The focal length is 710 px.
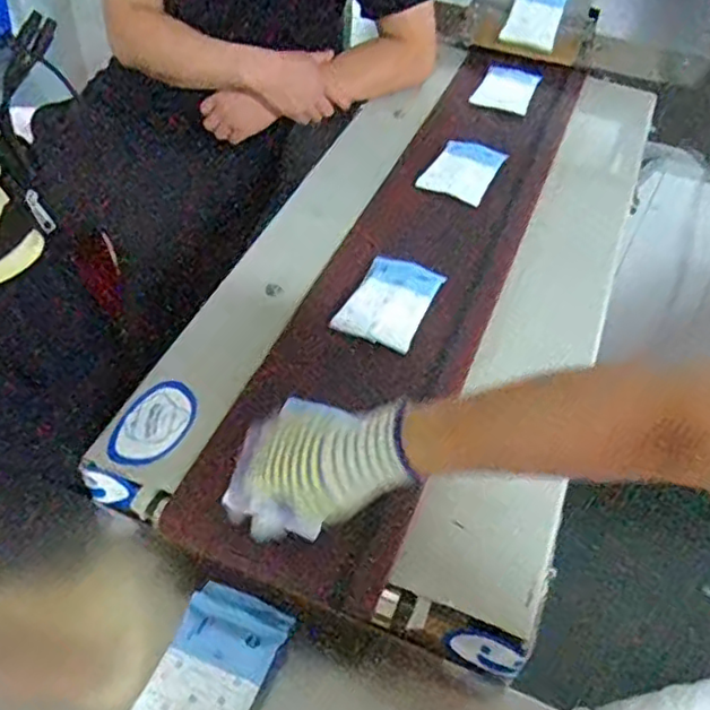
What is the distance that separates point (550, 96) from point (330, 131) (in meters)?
0.359

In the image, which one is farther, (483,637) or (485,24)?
(485,24)

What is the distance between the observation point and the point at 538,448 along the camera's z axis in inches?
18.16

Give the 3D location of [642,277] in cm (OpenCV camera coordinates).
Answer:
(60.2, -16.2, 149.5)

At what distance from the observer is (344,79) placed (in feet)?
3.583

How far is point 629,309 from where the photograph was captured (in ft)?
5.123

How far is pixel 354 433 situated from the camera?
1.649 ft

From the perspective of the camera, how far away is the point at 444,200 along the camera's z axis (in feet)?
3.103

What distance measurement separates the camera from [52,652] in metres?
0.971

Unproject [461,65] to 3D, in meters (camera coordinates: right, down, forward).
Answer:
(0.177, -0.482, 1.186)

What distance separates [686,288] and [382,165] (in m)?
0.814

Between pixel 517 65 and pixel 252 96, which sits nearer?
pixel 252 96

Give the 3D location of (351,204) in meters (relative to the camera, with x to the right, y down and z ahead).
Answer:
(-0.006, -0.220, 1.041)

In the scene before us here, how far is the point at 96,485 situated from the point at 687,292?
1.297 m

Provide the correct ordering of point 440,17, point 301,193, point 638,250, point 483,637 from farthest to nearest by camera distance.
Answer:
point 638,250
point 440,17
point 301,193
point 483,637

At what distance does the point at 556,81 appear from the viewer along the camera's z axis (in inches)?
45.83

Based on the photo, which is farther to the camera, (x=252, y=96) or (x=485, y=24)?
(x=485, y=24)

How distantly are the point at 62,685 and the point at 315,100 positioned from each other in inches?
34.99

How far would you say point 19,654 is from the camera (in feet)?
3.153

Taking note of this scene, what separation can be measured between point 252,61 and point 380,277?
1.355ft

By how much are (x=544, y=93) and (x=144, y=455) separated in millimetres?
871

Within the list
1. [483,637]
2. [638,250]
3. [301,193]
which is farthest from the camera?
[638,250]

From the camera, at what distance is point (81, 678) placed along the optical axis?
3.181 feet
